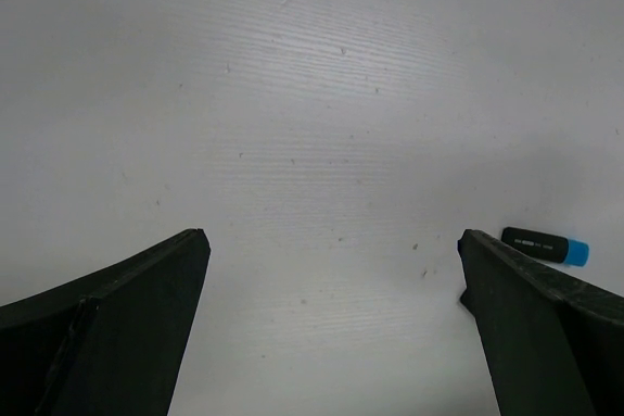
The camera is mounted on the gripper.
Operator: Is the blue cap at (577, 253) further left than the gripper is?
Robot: no
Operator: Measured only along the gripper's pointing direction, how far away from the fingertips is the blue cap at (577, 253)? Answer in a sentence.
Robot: Along where the gripper points, the separation between its tips and the blue cap at (577, 253) is 13.7 centimeters.
